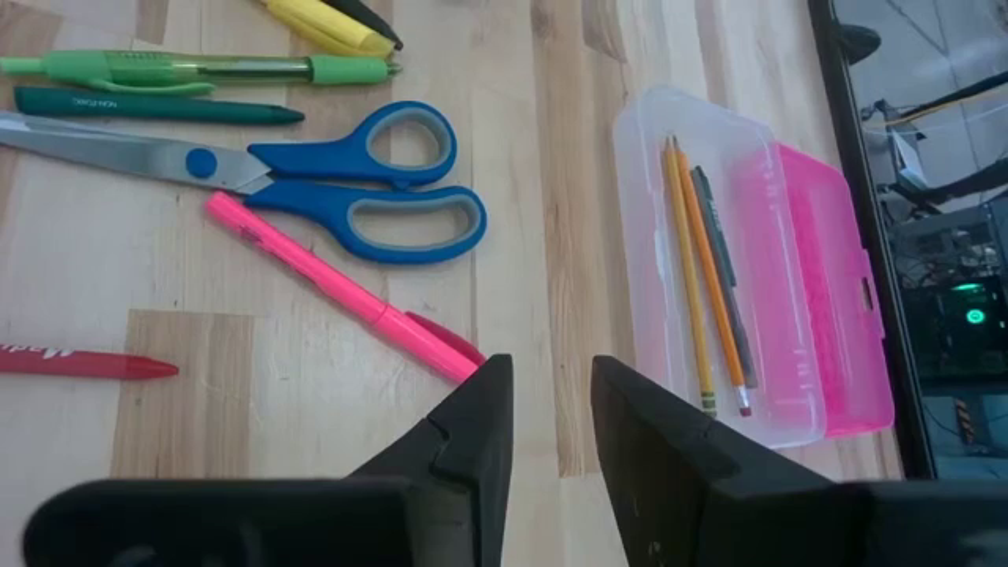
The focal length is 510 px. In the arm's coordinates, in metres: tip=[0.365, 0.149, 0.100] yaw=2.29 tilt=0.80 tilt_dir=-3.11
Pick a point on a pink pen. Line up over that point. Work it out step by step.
Pink pen: at (339, 292)
Going straight down, the gripper lands at: (369, 387)
Gap right in the picture: about -0.017 m
Gap up in the picture: about 0.036 m
Picture right, in the arm's axes = (cos(yaw), sin(yaw)) = (cos(2.29), sin(2.29)) = (-0.659, 0.752)
Picture up, in the arm's axes = (-sin(yaw), cos(yaw)) = (-0.752, -0.659)
Move = gap right * picture right + gap up * picture up = -0.017 * (-0.659, 0.752) + 0.036 * (-0.752, -0.659) = (-0.016, -0.037) m
Target = tip + move = (0.365, 0.149) + (-0.016, -0.037) = (0.349, 0.112) m
Length of the move = sqrt((-0.016)^2 + (-0.037)^2) = 0.040 m
Lined up already (within 0.02 m)? 0.040 >= 0.02, so no
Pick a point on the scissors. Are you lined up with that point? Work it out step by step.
Scissors: at (323, 159)
Going straight down, the gripper lands at: (369, 387)
Gap right in the picture: about -0.028 m
Gap up in the picture: about 0.088 m
Picture right, in the arm's axes = (cos(yaw), sin(yaw)) = (cos(2.29), sin(2.29)) = (-0.659, 0.752)
Picture up, in the arm's axes = (-sin(yaw), cos(yaw)) = (-0.752, -0.659)
Move = gap right * picture right + gap up * picture up = -0.028 * (-0.659, 0.752) + 0.088 * (-0.752, -0.659) = (-0.048, -0.079) m
Target = tip + move = (0.365, 0.149) + (-0.048, -0.079) = (0.317, 0.070) m
Length of the move = sqrt((-0.048)^2 + (-0.079)^2) = 0.092 m
Lined up (within 0.02 m)? 0.092 >= 0.02, so no
